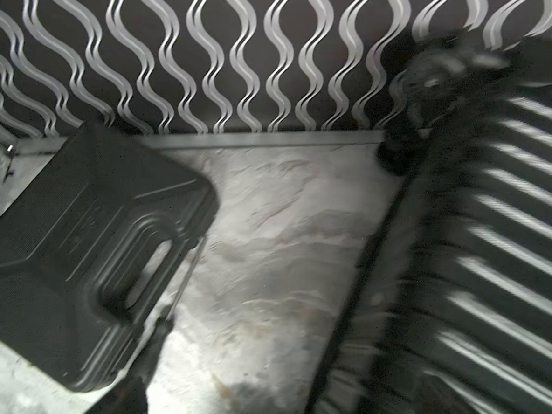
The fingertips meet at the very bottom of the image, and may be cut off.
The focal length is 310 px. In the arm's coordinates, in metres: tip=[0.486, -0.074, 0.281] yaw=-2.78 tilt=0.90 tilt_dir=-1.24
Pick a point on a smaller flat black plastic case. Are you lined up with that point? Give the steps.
Smaller flat black plastic case: at (85, 255)
Going straight down, the gripper lands at: (276, 384)
Gap right in the image ≈ -0.194 m
Gap up in the image ≈ 0.111 m
Image right, in the arm's axes = (cos(yaw), sin(yaw)) = (cos(-2.78), sin(-2.78)) = (-0.935, -0.354)
Image up, in the arm's axes = (-sin(yaw), cos(yaw)) = (0.354, -0.935)
Move = gap right × image right + gap up × image up = -0.194 × (-0.935, -0.354) + 0.111 × (0.354, -0.935) = (0.221, -0.035) m
Goal = tip + move = (0.486, -0.074) + (0.221, -0.035) = (0.707, -0.109) m
Distance to move = √(0.221² + (-0.035)²) = 0.224 m
Lined up (within 0.02 m)? 0.224 ≥ 0.02, so no
